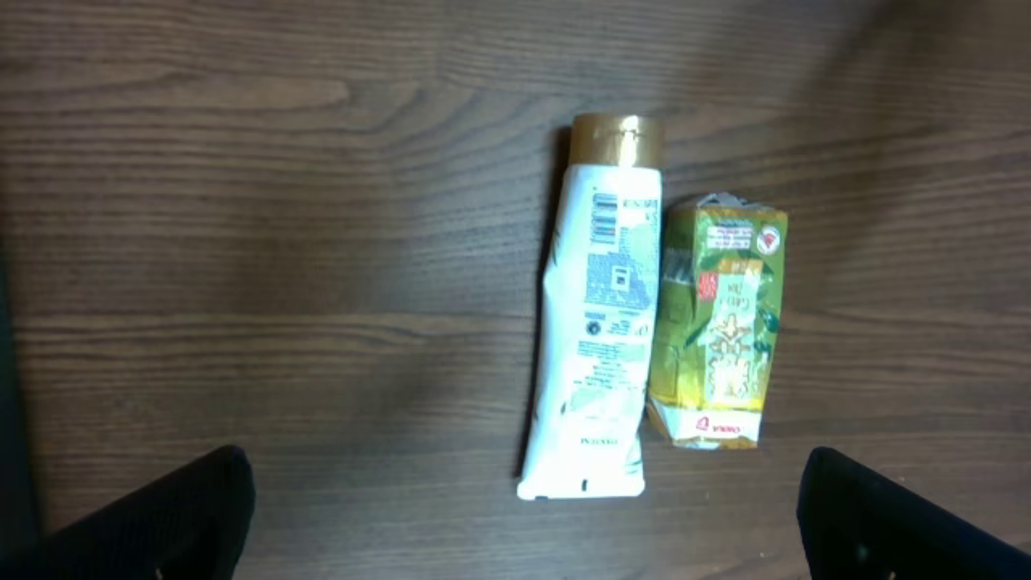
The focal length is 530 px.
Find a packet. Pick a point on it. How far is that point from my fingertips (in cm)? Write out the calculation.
Where the fingertips would meet: pixel (512, 477), depth ≈ 9.5 cm
Packet: pixel (717, 323), depth ≈ 25.9 cm
Forward = object depth - fingertip depth = 25.9 - 9.5 = 16.4 cm
Right of the fingertips ≈ 10.0 cm
Down from the fingertips ≈ -1.8 cm
Distance = sqrt(forward^2 + right^2 + down^2) = sqrt(16.4^2 + 10.0^2 + (-1.8)^2) = 19.3 cm
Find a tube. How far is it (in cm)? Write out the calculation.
Pixel: (582, 464)
Opposite edges: (580, 496), (608, 115)
Apparent size = sqrt((608 - 580)^2 + (496 - 115)^2) = 382 px
Real size ≈ 20.4 cm
Distance from the camera = focal length * real size / apparent size = 530 * 20.4 / 382 = 28.3 cm
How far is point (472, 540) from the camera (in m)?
0.302
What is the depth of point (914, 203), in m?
0.332
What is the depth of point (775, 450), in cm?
33.0
